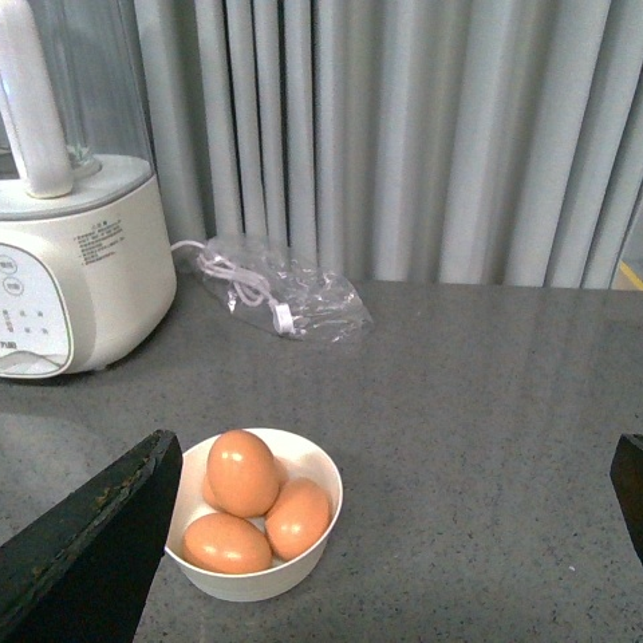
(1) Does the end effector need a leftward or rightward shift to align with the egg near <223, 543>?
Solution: Easy: left.
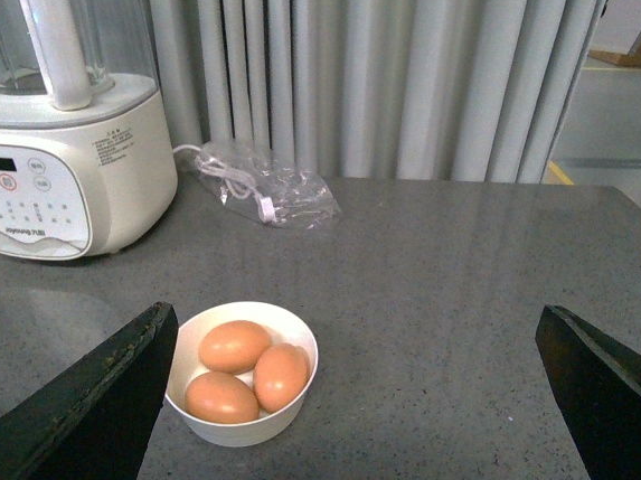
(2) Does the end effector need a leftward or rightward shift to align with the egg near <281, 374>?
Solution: Easy: left.
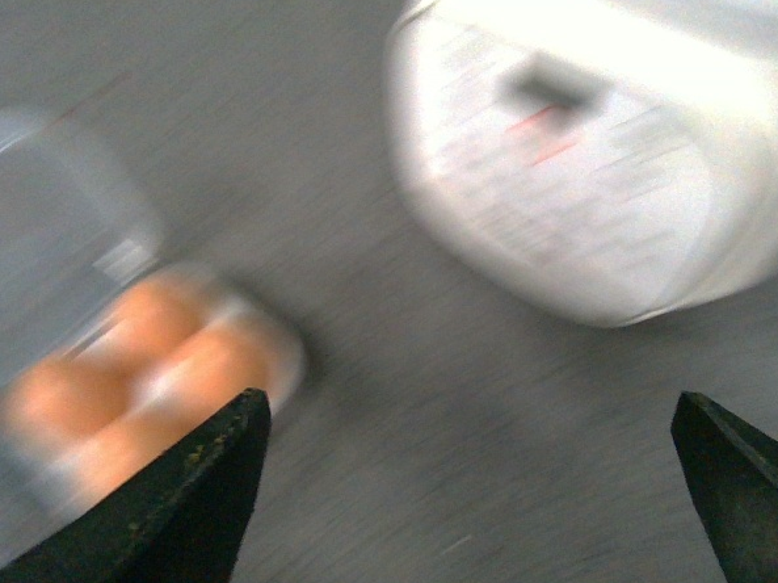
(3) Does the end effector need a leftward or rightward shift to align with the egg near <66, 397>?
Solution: Easy: left.
